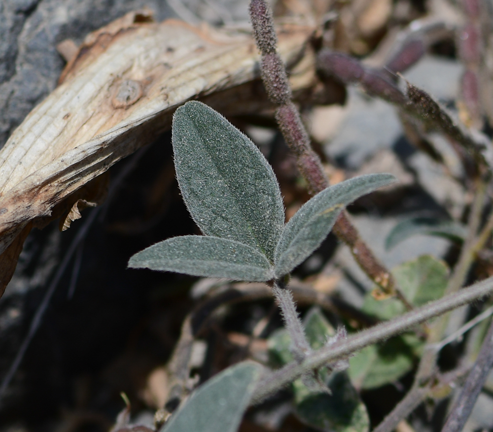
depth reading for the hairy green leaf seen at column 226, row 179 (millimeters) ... 118
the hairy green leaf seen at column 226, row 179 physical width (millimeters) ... 15
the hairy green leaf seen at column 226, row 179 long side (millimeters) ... 30
